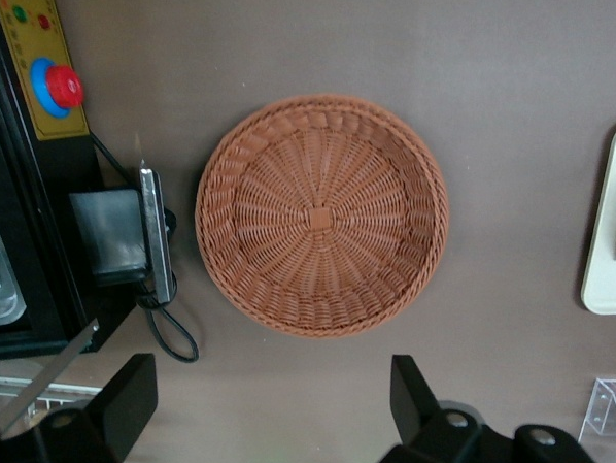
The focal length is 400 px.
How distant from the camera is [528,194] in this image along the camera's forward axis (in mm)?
510

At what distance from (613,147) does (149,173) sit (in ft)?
1.794

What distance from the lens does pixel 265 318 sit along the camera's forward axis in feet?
1.654

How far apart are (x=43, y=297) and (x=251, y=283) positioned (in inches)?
8.93

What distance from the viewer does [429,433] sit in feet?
0.326

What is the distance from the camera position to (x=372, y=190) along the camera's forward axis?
49.4 centimetres

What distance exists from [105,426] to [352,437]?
595 millimetres

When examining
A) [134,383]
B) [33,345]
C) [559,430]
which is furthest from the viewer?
[33,345]

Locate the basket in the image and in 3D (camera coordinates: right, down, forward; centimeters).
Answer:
[321, 215], at (1.8, -2.1, 50.7)

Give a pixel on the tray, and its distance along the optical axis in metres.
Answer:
(605, 238), 0.523 metres

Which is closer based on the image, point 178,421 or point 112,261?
point 112,261

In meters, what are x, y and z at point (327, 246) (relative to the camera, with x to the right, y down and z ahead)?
(0.025, 0.020, 0.521)

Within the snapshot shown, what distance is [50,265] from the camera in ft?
1.303

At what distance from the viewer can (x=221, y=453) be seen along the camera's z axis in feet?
2.083

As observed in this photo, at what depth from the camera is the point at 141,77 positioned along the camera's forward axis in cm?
46.8

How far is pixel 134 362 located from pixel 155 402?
2.4 cm

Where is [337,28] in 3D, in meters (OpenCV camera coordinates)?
(0.033, -0.231, 0.453)

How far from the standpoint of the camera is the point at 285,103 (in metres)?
0.425

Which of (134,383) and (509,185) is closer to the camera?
(134,383)
